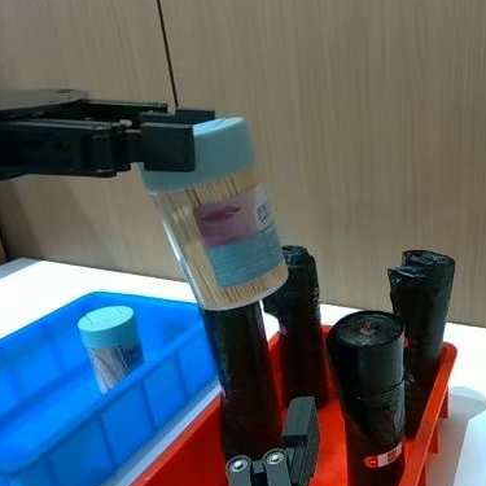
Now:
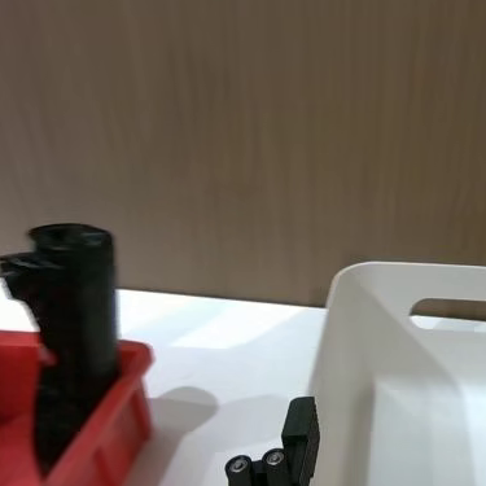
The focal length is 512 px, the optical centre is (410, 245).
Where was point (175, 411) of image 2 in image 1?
[458, 402]
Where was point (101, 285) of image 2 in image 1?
[446, 293]
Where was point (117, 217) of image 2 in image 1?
[396, 257]
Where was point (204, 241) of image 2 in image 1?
[459, 278]
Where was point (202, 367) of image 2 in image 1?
[467, 374]
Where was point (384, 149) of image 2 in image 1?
out of view
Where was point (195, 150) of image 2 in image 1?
[464, 207]
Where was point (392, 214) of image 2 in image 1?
out of view
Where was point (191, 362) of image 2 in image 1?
[457, 370]
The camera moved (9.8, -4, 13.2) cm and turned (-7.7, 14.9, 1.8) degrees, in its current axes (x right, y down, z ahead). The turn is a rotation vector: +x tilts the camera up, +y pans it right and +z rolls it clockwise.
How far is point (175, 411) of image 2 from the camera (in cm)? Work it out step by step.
Same point in image 1: (458, 402)
Lens distortion: small
Without the rotation = (458, 402) rotated by (7.7, -14.9, -1.8) degrees = (328, 330)
Parallax in x = 328 − 175 = 153 px
Pixels from centre = 328 − 410 = -82 px
Depth = (focal length × move right − pixels from centre × move ahead) ÷ parallax = (512 × 9.8 − (-82) × 13.2) ÷ 153 = (5017.6 − (-1082.4)) ÷ 153 = 6100 ÷ 153 = 39.9 cm
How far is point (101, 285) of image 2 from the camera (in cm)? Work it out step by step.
Same point in image 1: (446, 293)
Lens distortion: small
Without the rotation = (446, 293) rotated by (7.7, -14.9, -1.8) degrees = (312, 225)
Parallax in x = 312 − 101 = 211 px
Pixels from centre = 312 − 410 = -98 px
Depth = (focal length × move right − pixels from centre × move ahead) ÷ parallax = (512 × 9.8 − (-98) × 13.2) ÷ 211 = (5017.6 − (-1293.6)) ÷ 211 = 6311.2 ÷ 211 = 29.9 cm
